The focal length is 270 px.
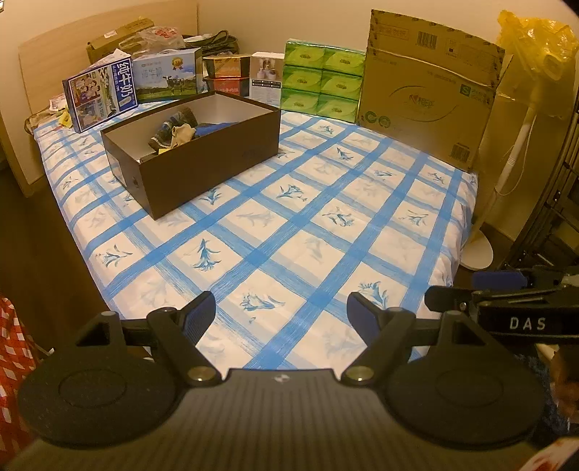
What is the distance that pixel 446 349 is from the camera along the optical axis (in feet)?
0.202

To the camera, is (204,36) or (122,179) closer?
(122,179)

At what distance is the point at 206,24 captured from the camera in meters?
1.541

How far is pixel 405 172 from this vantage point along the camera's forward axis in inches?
24.66

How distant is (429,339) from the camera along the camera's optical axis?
0.277 ft

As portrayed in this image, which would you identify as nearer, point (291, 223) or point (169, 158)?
point (169, 158)

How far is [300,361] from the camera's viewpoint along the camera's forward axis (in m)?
0.298

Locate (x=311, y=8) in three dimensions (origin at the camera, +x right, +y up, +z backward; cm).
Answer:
(16.3, 120.0, -109.2)

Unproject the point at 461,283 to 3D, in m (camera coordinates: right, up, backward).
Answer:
(0.770, -0.226, -0.949)

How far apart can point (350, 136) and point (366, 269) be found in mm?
489

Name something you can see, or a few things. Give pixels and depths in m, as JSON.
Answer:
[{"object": "brown box", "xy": [203, 159], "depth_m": 0.471}, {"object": "blue-checked bedsheet", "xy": [290, 225], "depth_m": 0.467}]

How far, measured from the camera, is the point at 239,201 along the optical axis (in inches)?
19.82

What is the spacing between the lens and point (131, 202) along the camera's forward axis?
0.486 m

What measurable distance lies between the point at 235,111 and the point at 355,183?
1.198 feet

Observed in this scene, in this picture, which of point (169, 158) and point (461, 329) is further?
point (169, 158)

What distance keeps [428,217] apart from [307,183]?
267 millimetres

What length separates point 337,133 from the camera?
29.75 inches

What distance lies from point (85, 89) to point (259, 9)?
1179 mm
